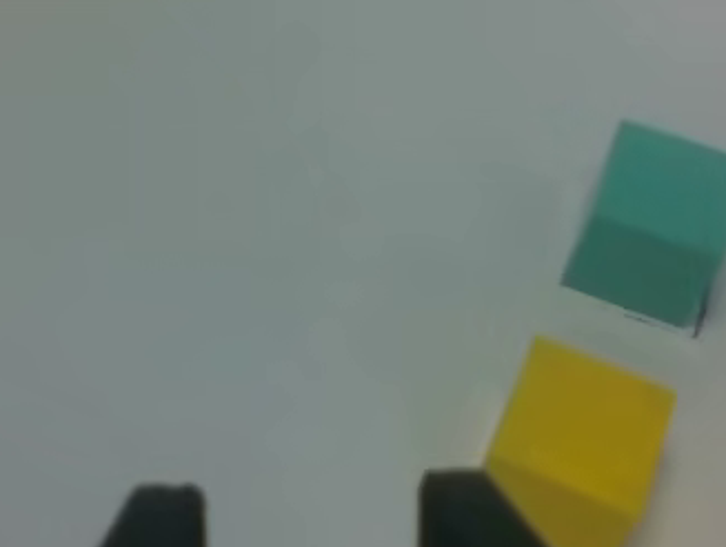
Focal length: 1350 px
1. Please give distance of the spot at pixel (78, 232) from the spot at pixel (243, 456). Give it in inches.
3.7
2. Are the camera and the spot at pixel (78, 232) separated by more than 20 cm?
yes
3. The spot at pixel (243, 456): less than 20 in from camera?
yes
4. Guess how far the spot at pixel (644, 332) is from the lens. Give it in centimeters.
43.7
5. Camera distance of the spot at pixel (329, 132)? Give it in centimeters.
46.7
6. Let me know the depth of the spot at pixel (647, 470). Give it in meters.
0.368
